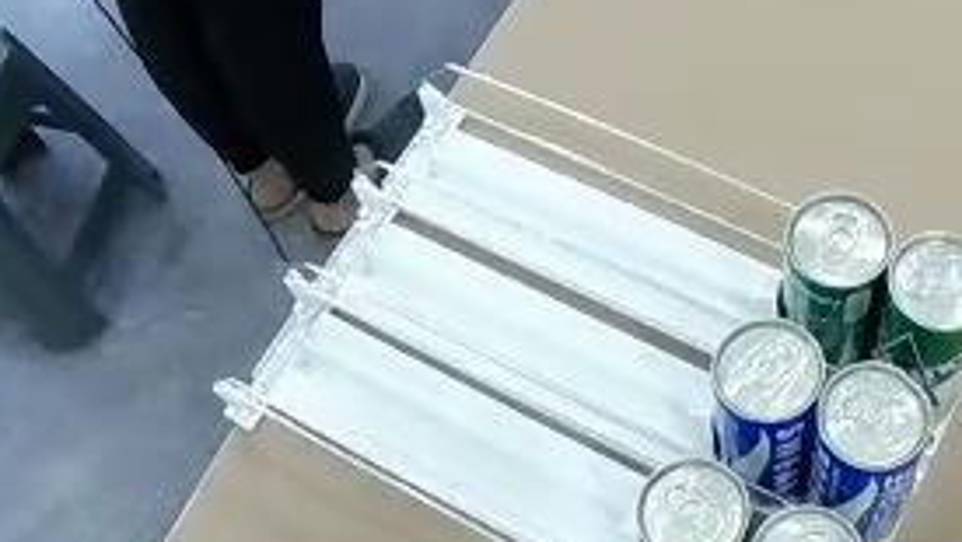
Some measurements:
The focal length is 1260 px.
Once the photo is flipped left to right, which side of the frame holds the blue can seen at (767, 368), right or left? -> left
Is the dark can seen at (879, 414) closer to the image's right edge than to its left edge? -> yes
